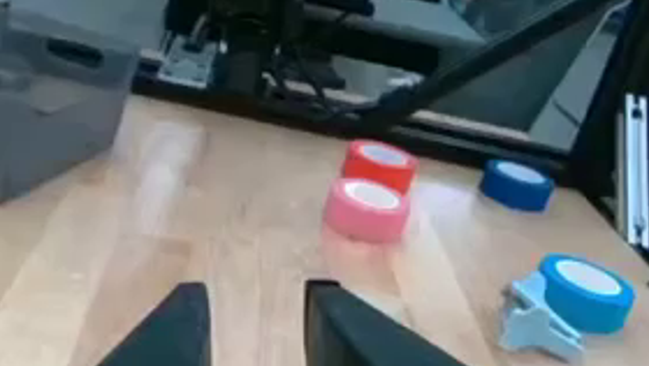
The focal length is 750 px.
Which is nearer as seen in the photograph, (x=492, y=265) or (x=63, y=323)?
(x=63, y=323)

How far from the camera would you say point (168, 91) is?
2.429ft

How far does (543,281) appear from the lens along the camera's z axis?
1.728 ft

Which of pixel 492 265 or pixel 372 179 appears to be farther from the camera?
pixel 372 179

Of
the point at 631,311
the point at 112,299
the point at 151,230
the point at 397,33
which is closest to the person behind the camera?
the point at 112,299

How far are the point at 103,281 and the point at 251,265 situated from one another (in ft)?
0.340

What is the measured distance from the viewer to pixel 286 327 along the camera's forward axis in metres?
0.431

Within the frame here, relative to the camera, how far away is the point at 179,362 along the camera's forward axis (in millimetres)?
77

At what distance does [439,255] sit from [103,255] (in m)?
0.254

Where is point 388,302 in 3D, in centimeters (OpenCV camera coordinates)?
(3.8, 7.6, 49.3)

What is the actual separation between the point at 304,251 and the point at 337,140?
9.88 inches

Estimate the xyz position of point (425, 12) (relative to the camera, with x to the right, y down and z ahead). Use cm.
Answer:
(15.0, -26.4, 120.8)

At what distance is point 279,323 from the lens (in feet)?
1.424

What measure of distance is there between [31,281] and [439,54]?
2.583 ft

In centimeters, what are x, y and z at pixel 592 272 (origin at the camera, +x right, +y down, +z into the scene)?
(18.0, 6.1, 55.8)

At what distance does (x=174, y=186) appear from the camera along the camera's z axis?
0.562 m

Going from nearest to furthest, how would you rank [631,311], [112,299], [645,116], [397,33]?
[112,299]
[631,311]
[645,116]
[397,33]

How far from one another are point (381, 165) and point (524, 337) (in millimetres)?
216

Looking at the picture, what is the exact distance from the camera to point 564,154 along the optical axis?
2.760 feet

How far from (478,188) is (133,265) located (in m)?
0.390

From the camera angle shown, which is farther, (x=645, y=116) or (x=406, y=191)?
(x=645, y=116)

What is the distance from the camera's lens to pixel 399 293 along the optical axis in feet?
1.665

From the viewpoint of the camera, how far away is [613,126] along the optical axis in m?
0.785
